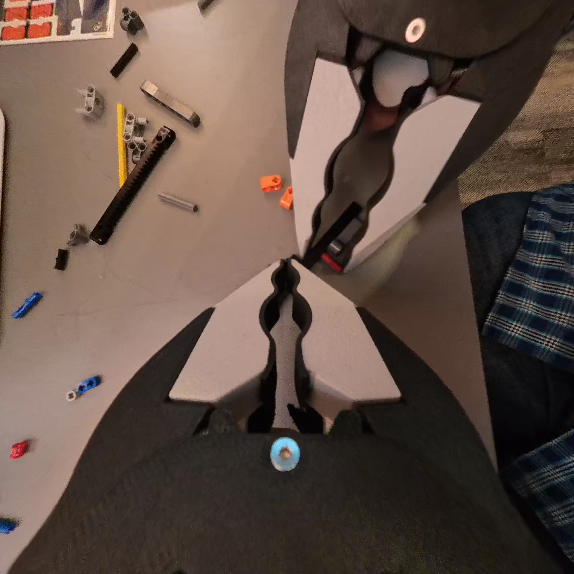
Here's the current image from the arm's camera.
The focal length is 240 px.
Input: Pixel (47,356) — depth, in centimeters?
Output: approximately 18.1 cm
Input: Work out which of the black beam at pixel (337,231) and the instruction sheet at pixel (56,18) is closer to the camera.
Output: the black beam
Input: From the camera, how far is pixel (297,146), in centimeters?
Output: approximately 12.3 cm
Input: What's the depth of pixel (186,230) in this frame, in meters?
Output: approximately 0.183 m
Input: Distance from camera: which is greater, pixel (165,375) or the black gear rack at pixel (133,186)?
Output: the black gear rack at pixel (133,186)
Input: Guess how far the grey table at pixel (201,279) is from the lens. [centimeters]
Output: approximately 17.9 cm
